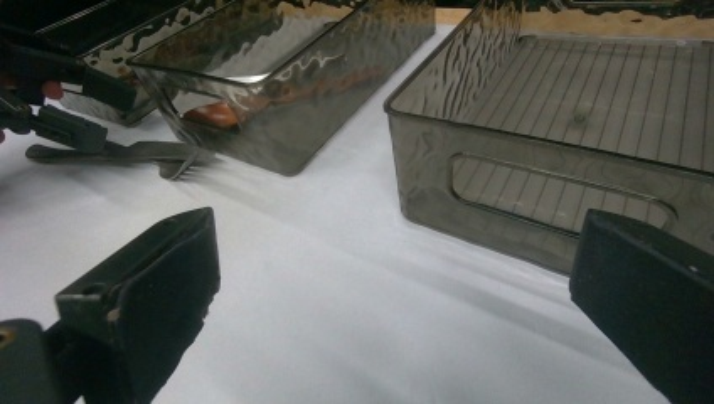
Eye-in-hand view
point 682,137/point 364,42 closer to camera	point 682,137
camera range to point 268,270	0.215 meters
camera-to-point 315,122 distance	0.270 meters
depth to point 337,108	0.287 meters
